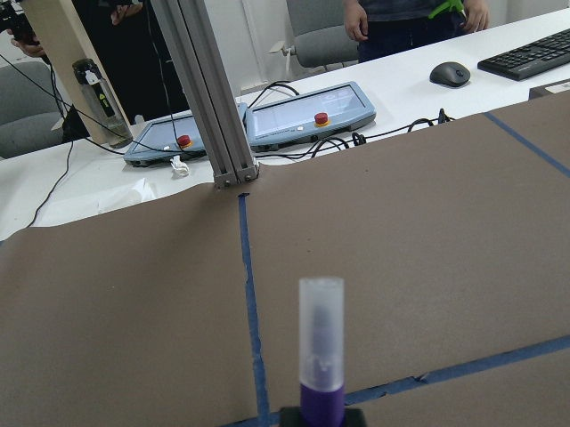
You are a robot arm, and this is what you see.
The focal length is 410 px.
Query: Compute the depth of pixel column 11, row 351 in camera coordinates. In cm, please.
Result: Its depth is about 45.9 centimetres.
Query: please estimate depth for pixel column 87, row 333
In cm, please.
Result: It's 45.6 centimetres away.
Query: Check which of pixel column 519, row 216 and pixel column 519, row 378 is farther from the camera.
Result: That's pixel column 519, row 216.
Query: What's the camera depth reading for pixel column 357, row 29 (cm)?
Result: Its depth is about 136.5 centimetres.
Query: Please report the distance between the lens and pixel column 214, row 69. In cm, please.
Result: Estimated at 53.6 centimetres.
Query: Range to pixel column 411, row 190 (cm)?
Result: 53.3 centimetres from the camera.
